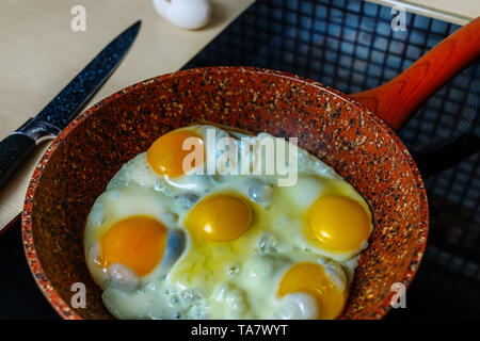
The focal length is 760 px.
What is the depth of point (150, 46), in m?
0.688
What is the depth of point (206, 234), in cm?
49.6
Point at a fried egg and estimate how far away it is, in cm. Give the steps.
Pixel: (225, 232)
Endpoints: (86, 230), (368, 237)
Size in pixels = √((368 − 86)² + (237 − 230)²) = 282 px
Physical size ≈ 18.3 cm
Depth = focal length × physical size / size in pixels = 760 × 18.3 / 282 = 49.3 cm
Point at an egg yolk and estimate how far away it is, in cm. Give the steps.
Pixel: (314, 288)
Endpoints: (288, 271), (342, 308)
Size in pixels = √((342 − 288)² + (308 − 271)²) = 65 px
Physical size ≈ 4.1 cm
Depth = focal length × physical size / size in pixels = 760 × 4.1 / 65 = 47.9 cm
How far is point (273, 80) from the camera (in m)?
0.543
